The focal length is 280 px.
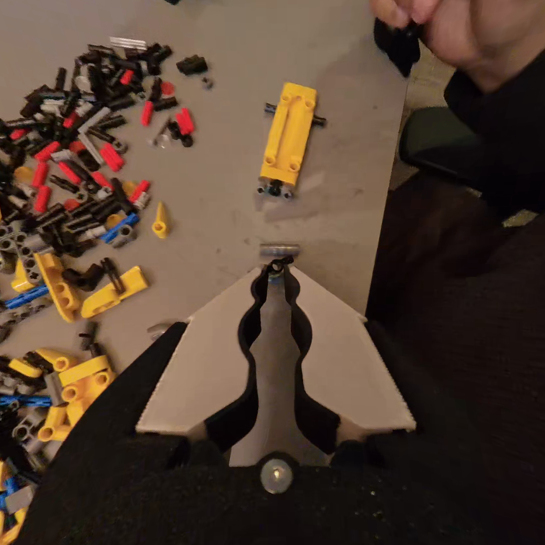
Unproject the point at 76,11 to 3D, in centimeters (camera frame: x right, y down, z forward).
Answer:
(-13.7, -18.0, 21.8)

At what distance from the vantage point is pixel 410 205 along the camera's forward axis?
0.291m

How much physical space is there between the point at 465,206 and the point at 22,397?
14.94 inches

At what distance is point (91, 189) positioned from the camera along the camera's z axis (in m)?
0.176

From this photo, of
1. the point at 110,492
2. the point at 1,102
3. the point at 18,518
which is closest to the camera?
the point at 110,492

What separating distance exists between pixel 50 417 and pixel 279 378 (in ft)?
0.385

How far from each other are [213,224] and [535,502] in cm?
21.4

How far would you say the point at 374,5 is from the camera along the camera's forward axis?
0.198 metres

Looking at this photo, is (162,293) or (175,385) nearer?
(175,385)

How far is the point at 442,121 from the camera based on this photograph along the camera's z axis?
320 mm

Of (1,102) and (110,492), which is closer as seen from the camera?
(110,492)

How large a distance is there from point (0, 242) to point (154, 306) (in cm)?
8.9

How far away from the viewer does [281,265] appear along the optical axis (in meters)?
0.162

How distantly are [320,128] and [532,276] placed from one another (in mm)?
165

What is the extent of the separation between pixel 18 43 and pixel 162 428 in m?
0.278

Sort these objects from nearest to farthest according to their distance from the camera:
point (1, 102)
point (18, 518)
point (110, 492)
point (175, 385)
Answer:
point (110, 492) < point (175, 385) < point (18, 518) < point (1, 102)

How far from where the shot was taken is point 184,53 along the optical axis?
0.704 feet

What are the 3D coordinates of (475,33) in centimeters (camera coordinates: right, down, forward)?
(13.3, -15.4, 19.7)

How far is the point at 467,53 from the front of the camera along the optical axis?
0.214 metres

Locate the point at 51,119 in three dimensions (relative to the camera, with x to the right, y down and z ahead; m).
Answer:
(-0.135, -0.092, 0.186)

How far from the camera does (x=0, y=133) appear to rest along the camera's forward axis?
0.182m

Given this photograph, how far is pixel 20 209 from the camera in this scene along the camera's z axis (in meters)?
0.170
